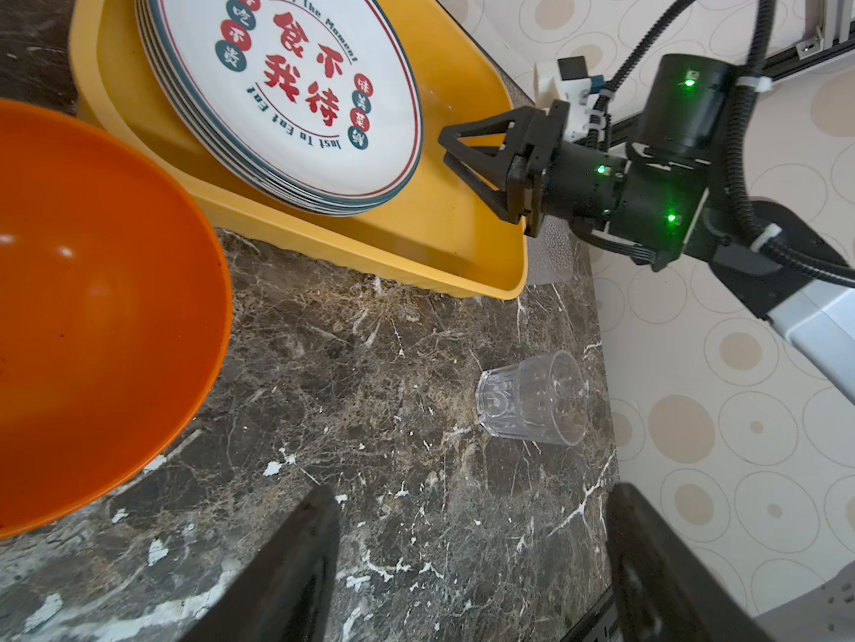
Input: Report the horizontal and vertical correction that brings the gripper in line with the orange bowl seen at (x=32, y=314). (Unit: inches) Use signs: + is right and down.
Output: -6.4, -0.2
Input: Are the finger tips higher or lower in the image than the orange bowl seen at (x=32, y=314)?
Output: lower
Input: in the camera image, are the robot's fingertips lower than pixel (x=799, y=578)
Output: no
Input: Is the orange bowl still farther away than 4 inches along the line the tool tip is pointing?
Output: no
